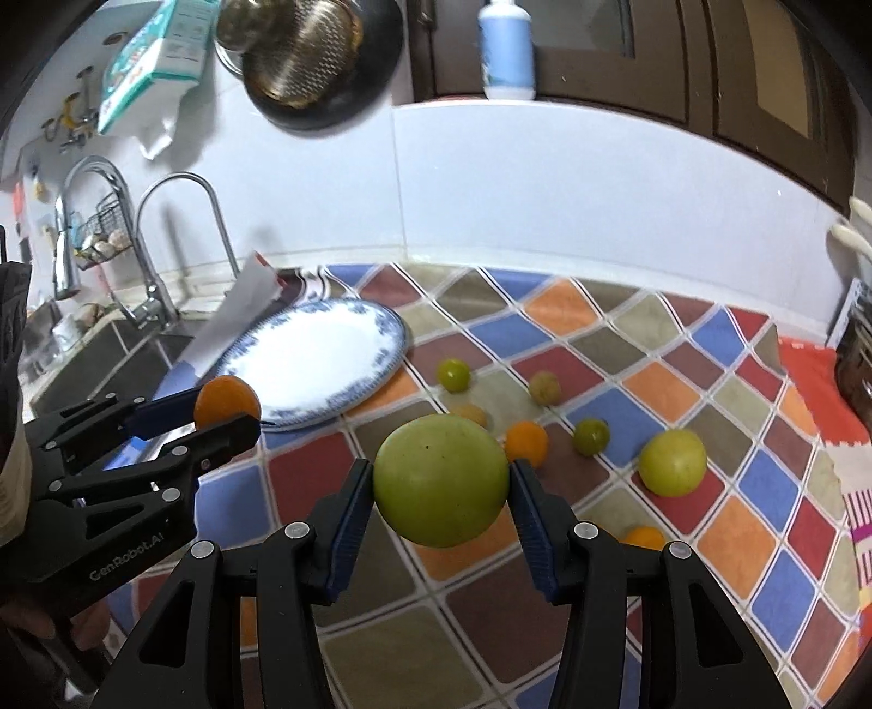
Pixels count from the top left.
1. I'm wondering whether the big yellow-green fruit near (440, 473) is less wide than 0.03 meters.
no
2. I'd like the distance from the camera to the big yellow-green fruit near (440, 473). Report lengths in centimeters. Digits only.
9.5
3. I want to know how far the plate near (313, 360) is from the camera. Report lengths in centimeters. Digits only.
33.2
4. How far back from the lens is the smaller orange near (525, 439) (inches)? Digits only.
8.5
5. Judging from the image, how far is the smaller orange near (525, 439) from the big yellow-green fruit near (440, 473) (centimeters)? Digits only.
13.3
